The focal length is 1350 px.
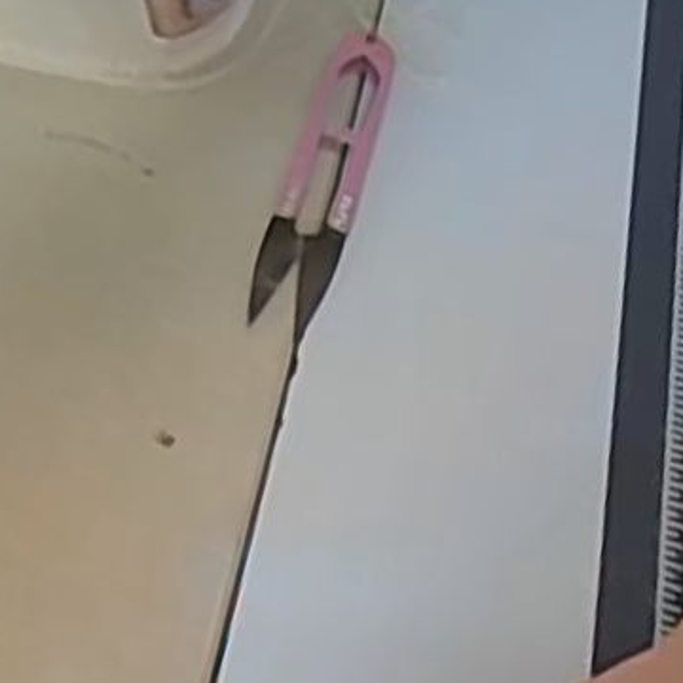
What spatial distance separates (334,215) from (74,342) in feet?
0.257

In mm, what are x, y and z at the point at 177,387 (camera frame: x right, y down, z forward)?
(-42, 12, 348)

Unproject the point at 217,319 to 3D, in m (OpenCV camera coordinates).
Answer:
(-0.033, -0.006, 0.358)

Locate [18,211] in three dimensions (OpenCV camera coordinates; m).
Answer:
(-0.093, -0.037, 0.383)

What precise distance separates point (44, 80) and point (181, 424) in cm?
12.7

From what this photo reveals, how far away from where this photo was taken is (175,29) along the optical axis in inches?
14.89

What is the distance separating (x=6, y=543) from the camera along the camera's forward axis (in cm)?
32.9

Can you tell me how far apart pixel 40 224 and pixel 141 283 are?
3.8 cm

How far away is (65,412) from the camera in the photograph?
1.141 feet

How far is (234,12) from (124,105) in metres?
0.043

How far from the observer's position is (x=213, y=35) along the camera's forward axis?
390 millimetres

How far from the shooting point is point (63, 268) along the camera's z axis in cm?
37.3

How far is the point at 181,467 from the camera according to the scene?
336 mm

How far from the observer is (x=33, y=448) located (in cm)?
34.3

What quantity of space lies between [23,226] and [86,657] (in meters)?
0.128

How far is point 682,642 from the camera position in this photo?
28.2 centimetres

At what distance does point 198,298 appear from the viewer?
36.1cm
